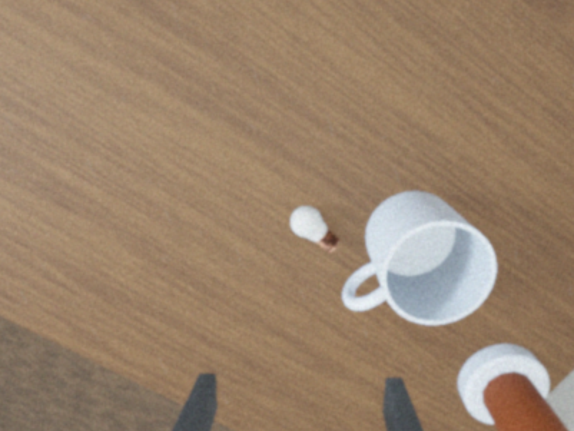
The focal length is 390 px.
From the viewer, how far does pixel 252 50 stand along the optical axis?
313mm

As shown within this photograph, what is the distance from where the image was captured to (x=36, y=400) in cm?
153.4

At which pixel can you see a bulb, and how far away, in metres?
[314,228], 0.337 metres

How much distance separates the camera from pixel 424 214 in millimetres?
293

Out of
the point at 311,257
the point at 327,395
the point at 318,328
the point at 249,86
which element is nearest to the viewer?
the point at 249,86

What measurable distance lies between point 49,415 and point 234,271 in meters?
1.596

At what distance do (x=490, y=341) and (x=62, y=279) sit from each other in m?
0.437

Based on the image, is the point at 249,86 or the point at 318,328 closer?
the point at 249,86

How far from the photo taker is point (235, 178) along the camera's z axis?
0.351 meters

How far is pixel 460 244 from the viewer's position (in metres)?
0.346

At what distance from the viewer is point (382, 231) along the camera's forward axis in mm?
316

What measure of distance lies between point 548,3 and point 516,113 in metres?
0.090

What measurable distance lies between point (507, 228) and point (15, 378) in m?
1.745

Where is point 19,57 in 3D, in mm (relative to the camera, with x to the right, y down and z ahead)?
(-217, -128, 324)

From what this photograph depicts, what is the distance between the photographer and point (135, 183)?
357 millimetres

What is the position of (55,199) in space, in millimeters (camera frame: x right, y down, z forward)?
(-208, -15, 365)

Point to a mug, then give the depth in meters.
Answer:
[425, 261], 0.368 meters

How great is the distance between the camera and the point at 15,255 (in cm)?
38.6

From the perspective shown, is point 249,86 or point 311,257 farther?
point 311,257
